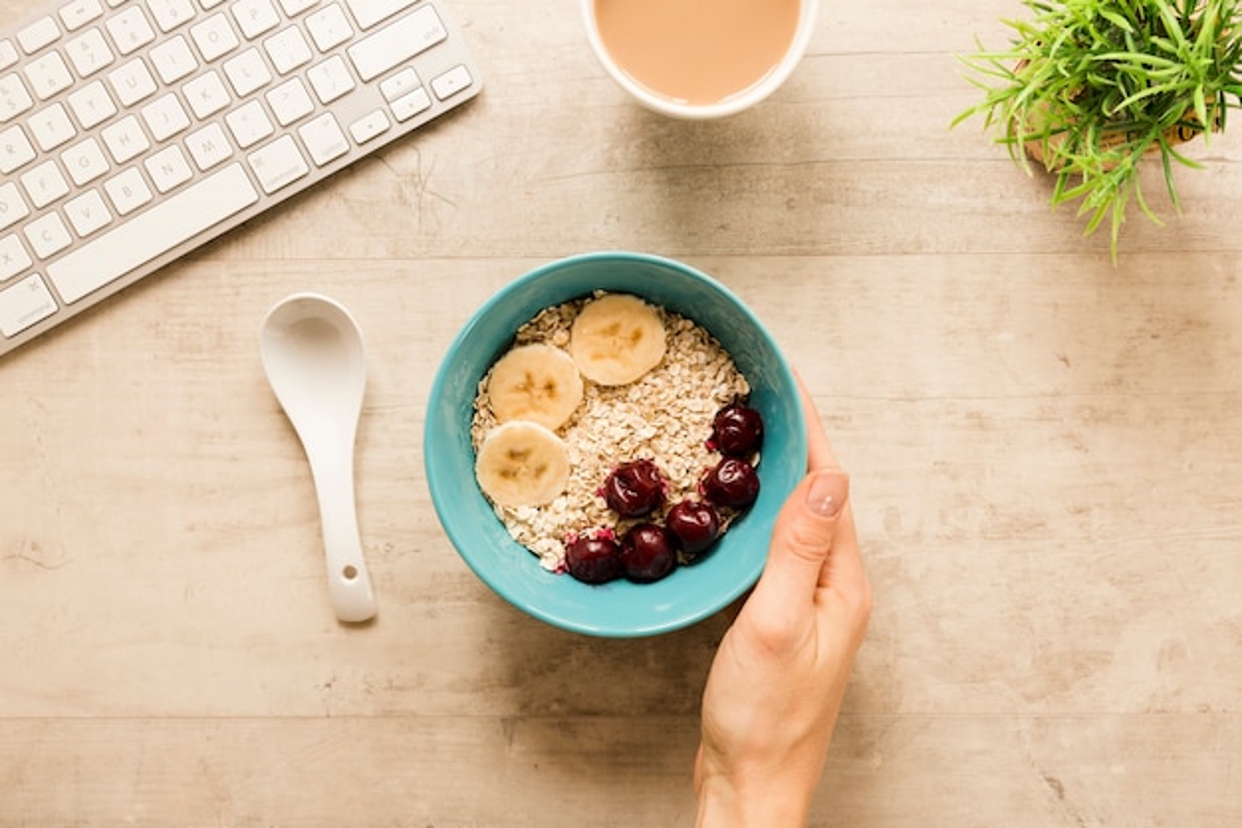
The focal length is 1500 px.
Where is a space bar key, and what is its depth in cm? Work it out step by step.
Pixel: (151, 233)
Edges: (56, 286), (248, 179)
Apparent size = √((248 - 56)² + (286 - 179)²) = 220 px
Physical size ≈ 9.1 cm
Depth = focal length · physical size / apparent size = 1500 · 9.1 / 220 = 62.0 cm
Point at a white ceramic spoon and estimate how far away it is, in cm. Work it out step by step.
Pixel: (326, 425)
Edges: (302, 294), (358, 620)
Apparent size = √((358 - 302)² + (620 - 294)²) = 331 px
Physical size ≈ 13.8 cm
Depth = focal length · physical size / apparent size = 1500 · 13.8 / 331 = 62.5 cm
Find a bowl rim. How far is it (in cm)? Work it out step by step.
Pixel: (443, 453)
Edges: (578, 632), (606, 251)
Apparent size = √((606 - 578)² + (632 - 251)²) = 382 px
Physical size ≈ 14.4 cm
Depth = focal length · physical size / apparent size = 1500 · 14.4 / 382 = 56.5 cm
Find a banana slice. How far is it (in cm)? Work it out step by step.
Pixel: (618, 340)
Edges: (572, 356), (663, 322)
Apparent size = √((663 - 572)² + (356 - 322)²) = 97 px
Physical size ≈ 3.9 cm
Depth = focal length · physical size / apparent size = 1500 · 3.9 / 97 = 60.3 cm
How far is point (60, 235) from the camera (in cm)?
61.6
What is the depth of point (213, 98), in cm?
61.6
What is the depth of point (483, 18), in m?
0.627
